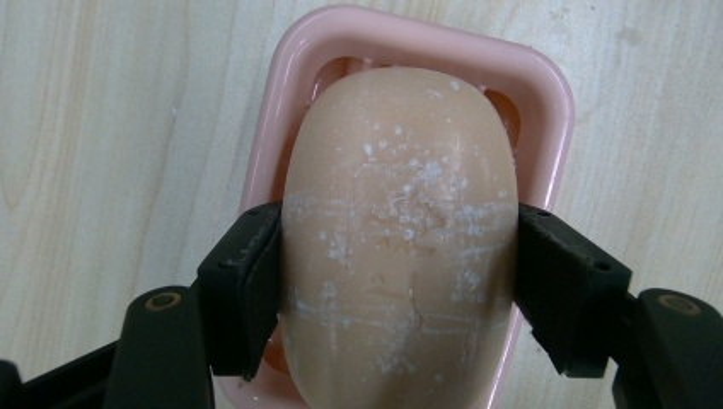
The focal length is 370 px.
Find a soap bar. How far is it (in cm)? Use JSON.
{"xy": [399, 213], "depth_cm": 7.3}
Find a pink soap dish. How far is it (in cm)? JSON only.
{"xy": [347, 38], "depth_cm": 10.2}
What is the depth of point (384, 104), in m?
0.076
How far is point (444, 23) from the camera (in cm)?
12.8
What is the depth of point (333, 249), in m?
0.074
